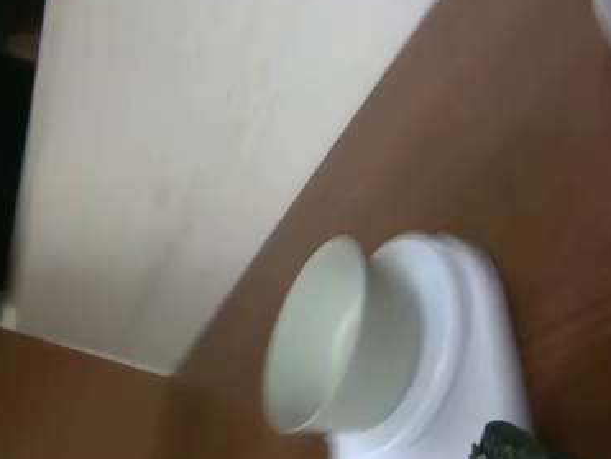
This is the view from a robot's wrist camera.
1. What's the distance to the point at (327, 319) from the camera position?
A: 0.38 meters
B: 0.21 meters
A
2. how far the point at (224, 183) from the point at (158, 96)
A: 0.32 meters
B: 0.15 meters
B
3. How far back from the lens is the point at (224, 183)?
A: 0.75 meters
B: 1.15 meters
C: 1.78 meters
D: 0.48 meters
A
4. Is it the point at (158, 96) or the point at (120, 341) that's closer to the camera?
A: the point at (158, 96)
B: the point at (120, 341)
A
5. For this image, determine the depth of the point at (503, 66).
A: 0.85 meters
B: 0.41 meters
B
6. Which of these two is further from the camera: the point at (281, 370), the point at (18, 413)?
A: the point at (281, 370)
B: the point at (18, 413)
B
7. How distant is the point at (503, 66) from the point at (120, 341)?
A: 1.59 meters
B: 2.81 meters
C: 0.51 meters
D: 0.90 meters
D
